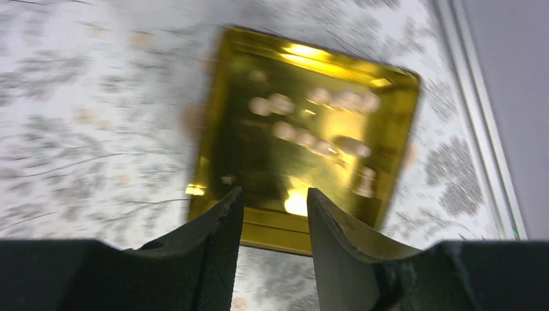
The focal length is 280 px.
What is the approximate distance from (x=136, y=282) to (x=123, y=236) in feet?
0.919

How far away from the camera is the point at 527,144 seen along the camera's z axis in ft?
0.983

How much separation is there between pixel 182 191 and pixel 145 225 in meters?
0.051

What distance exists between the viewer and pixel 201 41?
0.844ft

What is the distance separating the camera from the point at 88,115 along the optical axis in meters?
0.260

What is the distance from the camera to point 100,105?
259mm

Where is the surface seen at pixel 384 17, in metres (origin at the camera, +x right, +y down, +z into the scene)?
(0.103, -0.135, 0.266)

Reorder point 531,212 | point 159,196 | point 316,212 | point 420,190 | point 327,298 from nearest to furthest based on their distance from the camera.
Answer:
point 327,298, point 316,212, point 159,196, point 420,190, point 531,212

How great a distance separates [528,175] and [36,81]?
1.679 ft

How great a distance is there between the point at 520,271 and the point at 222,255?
0.076 metres

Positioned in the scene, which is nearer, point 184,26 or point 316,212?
point 316,212

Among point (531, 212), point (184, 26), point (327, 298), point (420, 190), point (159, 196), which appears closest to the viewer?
point (327, 298)

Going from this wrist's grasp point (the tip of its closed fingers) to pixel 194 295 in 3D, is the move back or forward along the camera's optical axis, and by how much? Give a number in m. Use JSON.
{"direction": "back", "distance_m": 0.088}

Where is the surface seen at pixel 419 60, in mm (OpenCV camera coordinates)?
(141, -97, 276)

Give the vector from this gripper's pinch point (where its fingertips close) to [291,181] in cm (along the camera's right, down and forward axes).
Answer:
(1.5, 0.4, 13.6)

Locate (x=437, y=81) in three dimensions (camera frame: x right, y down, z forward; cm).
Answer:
(16.2, -7.7, 28.0)

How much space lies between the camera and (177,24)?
0.831 ft

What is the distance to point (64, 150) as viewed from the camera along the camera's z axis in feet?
0.863

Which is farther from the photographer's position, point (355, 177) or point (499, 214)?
point (499, 214)

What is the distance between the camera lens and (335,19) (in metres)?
0.263

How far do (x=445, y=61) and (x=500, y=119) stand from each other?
93mm

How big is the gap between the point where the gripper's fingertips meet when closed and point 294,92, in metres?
0.145

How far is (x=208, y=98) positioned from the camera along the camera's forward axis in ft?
0.872

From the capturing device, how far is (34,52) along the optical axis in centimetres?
24.8

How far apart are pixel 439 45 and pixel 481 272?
0.306 m

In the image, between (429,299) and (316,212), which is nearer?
(429,299)

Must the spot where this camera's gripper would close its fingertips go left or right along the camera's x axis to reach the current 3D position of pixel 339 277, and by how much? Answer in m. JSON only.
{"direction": "right", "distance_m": 0.017}
